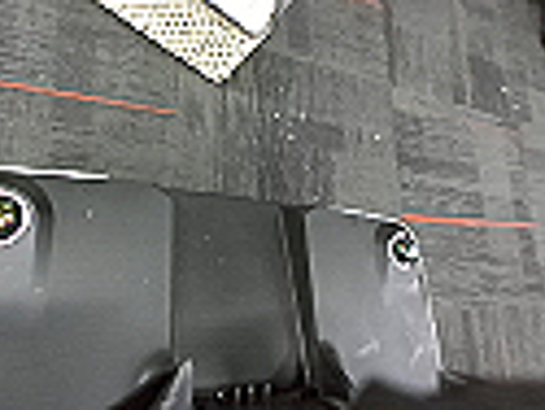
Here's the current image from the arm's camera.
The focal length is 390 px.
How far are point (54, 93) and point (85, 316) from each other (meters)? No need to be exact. 0.46
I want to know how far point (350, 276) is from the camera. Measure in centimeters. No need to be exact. 57
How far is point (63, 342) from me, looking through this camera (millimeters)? 351
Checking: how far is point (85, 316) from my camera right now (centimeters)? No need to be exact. 37
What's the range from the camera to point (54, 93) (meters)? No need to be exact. 0.65
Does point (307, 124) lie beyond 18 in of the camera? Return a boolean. true
